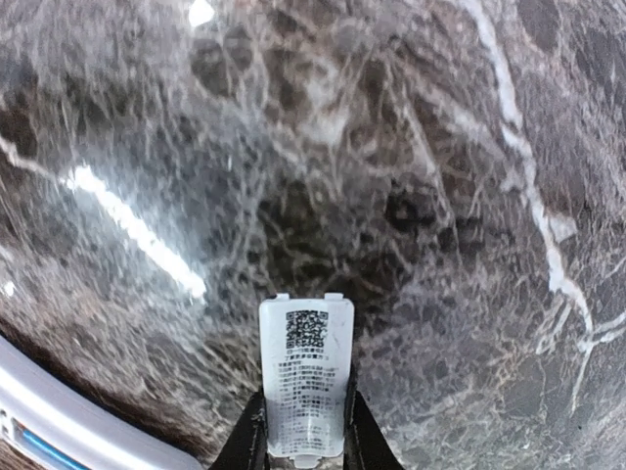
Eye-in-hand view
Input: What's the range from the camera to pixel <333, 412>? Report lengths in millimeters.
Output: approx. 81 mm
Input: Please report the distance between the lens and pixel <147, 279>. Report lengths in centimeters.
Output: approx. 8.2 cm
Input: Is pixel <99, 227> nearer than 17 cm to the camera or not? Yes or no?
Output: yes
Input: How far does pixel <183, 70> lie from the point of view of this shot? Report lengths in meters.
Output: approx. 0.067 m
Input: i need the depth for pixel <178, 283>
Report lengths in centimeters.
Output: approx. 8.2 cm
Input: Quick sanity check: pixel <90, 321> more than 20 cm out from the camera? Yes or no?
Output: no
